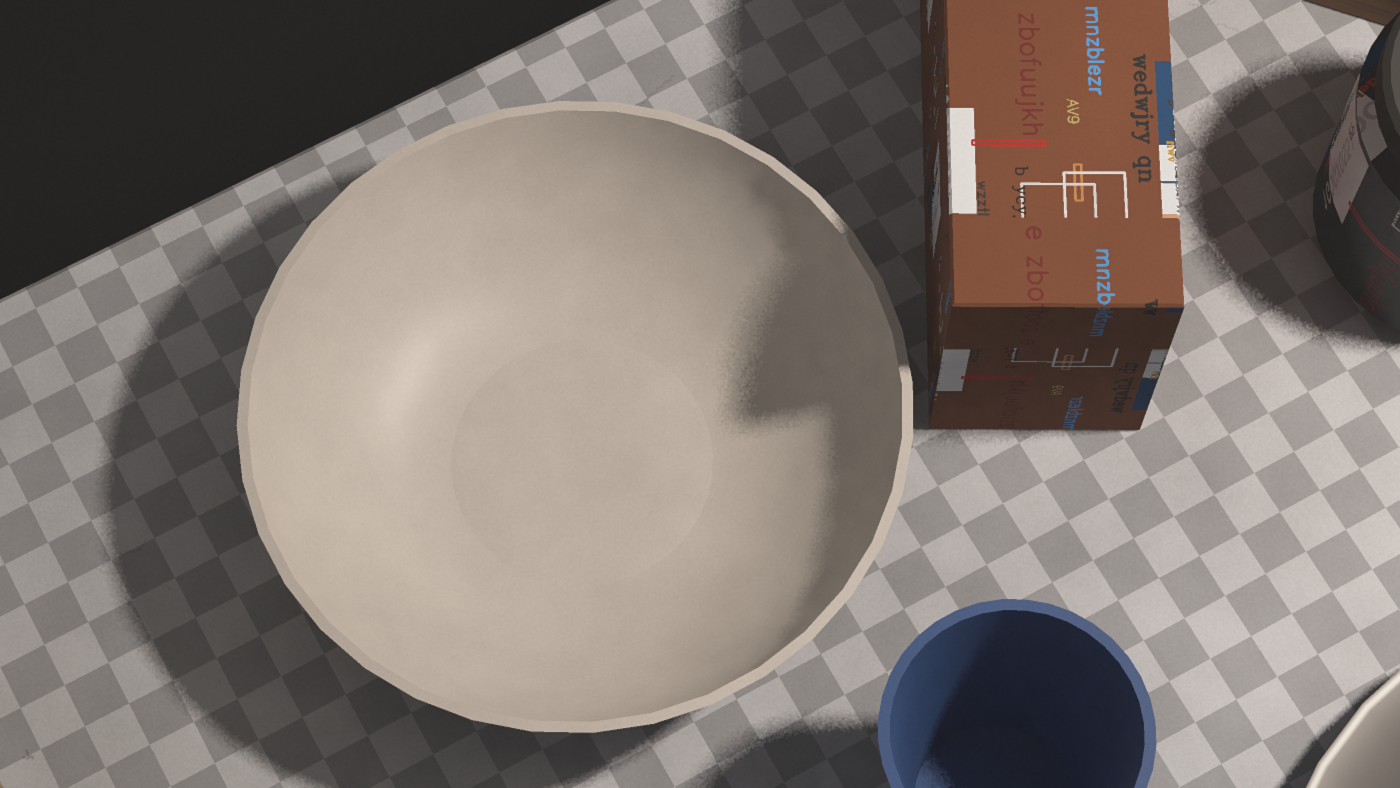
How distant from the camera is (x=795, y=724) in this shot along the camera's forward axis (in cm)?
87.8

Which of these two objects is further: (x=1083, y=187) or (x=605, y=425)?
(x=605, y=425)

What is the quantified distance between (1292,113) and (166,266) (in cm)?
34.4

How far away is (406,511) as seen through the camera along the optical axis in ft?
2.936

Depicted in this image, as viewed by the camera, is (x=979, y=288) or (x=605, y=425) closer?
(x=979, y=288)

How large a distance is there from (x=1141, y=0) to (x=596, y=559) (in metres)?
0.220

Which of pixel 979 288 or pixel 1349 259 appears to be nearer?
pixel 979 288

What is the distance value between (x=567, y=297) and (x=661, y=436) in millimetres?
52

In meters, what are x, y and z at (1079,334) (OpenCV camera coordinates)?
(0.103, -0.016, 0.841)

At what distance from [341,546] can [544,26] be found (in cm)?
113.6

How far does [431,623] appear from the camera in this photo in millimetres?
874

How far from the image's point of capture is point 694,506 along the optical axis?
0.898 metres

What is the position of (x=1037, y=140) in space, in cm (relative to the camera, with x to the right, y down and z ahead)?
(9.1, -6.9, 84.0)

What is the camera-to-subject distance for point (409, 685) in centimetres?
83.1

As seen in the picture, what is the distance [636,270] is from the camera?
0.918m

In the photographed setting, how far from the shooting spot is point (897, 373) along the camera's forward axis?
0.864 m

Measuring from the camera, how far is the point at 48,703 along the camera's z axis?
2.892 feet

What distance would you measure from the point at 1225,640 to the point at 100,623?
1.056ft

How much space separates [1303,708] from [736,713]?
160mm

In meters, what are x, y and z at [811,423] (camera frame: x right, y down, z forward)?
(0.032, 0.009, 0.895)

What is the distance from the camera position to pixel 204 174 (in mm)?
1941
